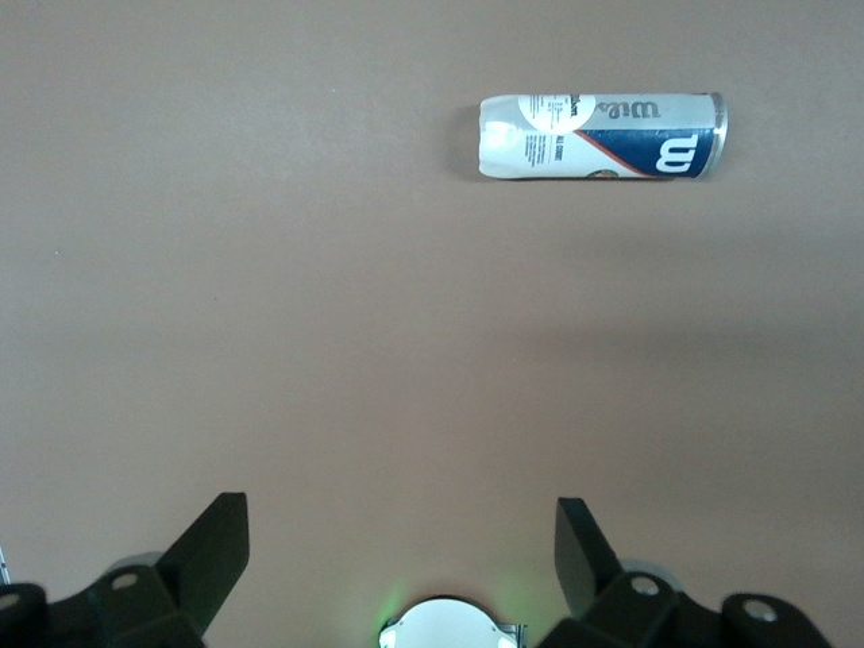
longest extent of the can at column 535, row 135: 21.6 centimetres.
the can at column 535, row 135 camera range: 47.0 centimetres.
the can at column 535, row 135 width, estimated: 7.2 centimetres.
